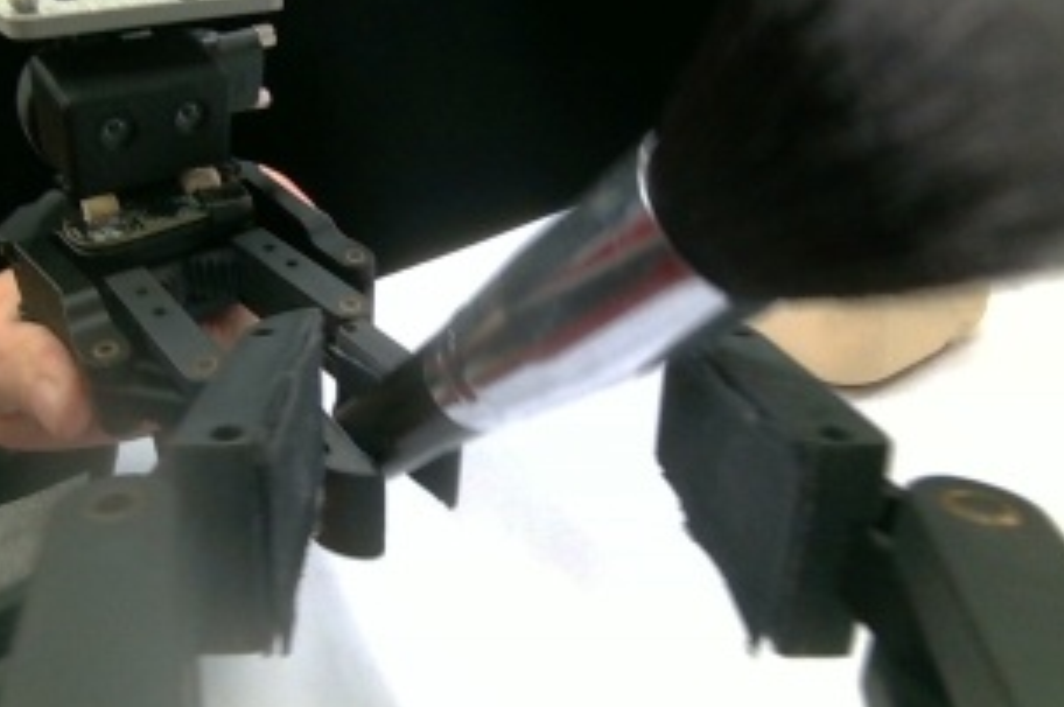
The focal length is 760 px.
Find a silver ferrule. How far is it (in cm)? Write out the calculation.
Location: (593, 299)
Edges: (526, 249), (619, 381)
Apparent span = √((619 - 526)² + (381 - 249)²) = 161 px
Physical span ≈ 1.8 cm
Distance = focal length · physical span / apparent span = 760 · 1.8 / 161 = 8.5 cm
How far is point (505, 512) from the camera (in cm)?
28.8
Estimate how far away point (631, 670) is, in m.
0.217
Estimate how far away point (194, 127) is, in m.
0.197
